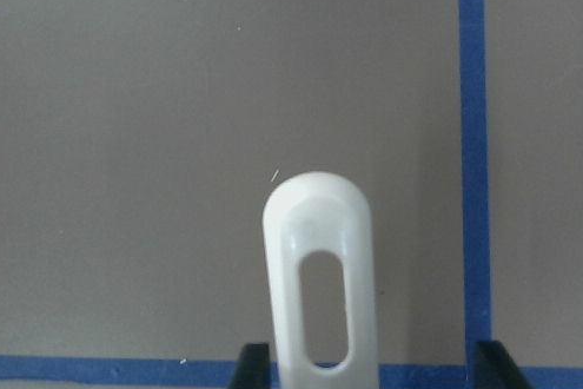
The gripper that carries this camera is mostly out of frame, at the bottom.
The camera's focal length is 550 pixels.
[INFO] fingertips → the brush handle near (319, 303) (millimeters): 46
